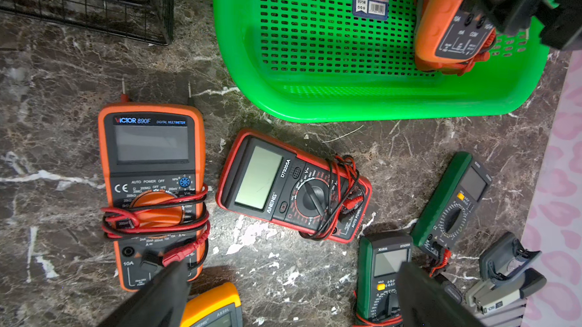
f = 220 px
1. Estimate the distance between the fingertips and the green basket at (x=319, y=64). Give it in millimeters. Just the number.
230
2. Estimate the distance between the fingertips and the yellow ANENG meter. Give it in millimeters. Just the number.
212
3. Estimate the distance between the fingertips and the red multimeter at (x=280, y=185). Give it in millimeters. Just the number.
153
4. Estimate the distance between the fingertips and the orange multimeter at (x=155, y=222). Give it in millimeters. Just the number.
161
